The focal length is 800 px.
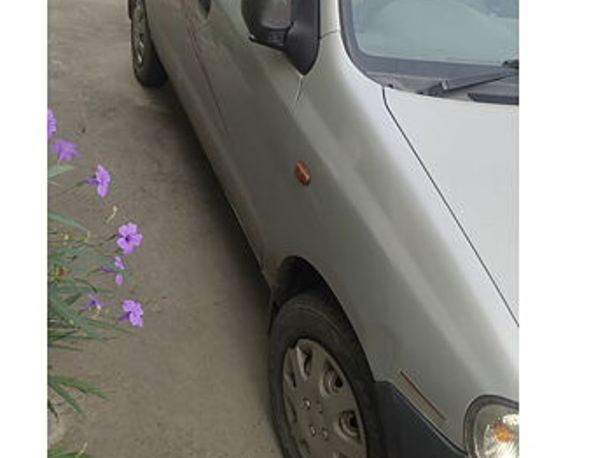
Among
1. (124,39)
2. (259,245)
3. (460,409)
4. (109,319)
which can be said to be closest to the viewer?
(460,409)

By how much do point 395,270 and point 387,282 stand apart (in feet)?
0.10

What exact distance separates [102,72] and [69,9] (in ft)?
1.30

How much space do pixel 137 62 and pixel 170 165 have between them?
0.69 metres

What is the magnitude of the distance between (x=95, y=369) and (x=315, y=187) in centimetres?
64

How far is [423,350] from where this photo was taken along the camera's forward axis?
4.28 feet

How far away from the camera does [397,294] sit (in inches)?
53.6

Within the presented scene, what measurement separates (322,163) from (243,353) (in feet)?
2.17

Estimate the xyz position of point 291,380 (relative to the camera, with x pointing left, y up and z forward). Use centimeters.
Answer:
(3, -33, 178)

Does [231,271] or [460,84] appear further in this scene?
[231,271]

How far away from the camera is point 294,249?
5.66 feet

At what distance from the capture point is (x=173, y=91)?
2905 millimetres

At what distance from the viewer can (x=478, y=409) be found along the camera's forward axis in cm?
122

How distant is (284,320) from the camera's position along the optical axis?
1.76 meters

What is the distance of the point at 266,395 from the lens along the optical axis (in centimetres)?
194

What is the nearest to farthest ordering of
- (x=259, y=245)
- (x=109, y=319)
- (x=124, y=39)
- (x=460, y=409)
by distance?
(x=460, y=409) < (x=109, y=319) < (x=259, y=245) < (x=124, y=39)

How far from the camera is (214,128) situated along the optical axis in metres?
2.25

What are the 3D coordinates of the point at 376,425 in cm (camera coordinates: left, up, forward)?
(-13, -36, 148)

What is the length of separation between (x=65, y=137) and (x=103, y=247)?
0.78 metres

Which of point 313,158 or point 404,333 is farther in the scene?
point 313,158

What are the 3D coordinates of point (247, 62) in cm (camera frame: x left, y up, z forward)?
(14, 41, 194)

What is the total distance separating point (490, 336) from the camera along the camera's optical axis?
3.96 feet

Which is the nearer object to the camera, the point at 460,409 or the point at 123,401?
the point at 460,409
